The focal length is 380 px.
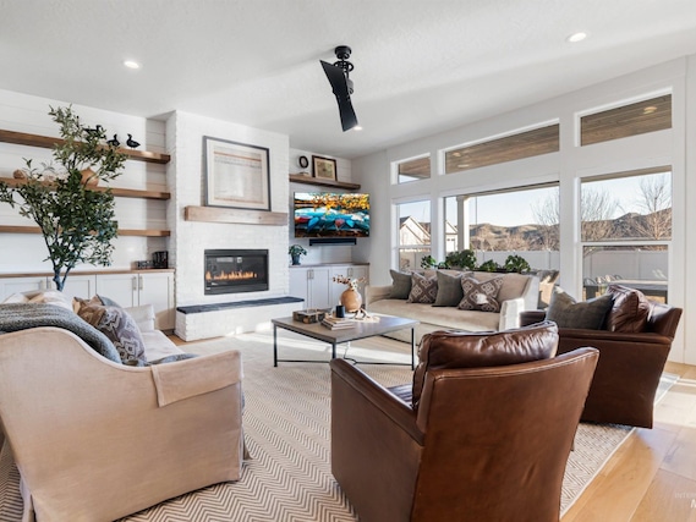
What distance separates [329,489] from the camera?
179cm

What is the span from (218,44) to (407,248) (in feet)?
14.1

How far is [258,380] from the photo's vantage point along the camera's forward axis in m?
3.21

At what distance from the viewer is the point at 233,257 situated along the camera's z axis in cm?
539

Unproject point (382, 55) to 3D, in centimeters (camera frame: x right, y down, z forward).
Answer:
(31, -185, 344)

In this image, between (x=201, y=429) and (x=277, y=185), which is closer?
(x=201, y=429)

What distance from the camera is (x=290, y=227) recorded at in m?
6.55

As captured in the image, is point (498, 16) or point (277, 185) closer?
point (498, 16)

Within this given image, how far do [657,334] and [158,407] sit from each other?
260cm

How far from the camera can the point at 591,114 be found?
14.2 ft

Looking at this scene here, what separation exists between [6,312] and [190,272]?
140 inches

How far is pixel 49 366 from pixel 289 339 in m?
3.36

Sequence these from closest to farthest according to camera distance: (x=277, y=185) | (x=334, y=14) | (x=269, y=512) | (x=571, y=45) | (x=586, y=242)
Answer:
(x=269, y=512), (x=334, y=14), (x=571, y=45), (x=586, y=242), (x=277, y=185)

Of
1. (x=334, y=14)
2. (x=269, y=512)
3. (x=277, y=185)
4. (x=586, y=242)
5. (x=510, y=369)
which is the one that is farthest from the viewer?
(x=277, y=185)

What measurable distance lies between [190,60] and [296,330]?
2.65 metres

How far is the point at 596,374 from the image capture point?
7.54 feet

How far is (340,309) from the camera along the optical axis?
11.5ft

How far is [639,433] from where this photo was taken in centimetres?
230

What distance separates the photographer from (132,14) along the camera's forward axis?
278cm

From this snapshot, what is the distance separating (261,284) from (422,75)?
3517 millimetres

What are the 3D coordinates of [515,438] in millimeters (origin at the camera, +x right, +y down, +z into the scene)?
(516, 547, 1185)

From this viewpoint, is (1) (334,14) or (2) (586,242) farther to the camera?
(2) (586,242)

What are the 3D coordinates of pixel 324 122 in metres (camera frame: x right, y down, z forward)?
(-0.33, -1.92, 5.30)
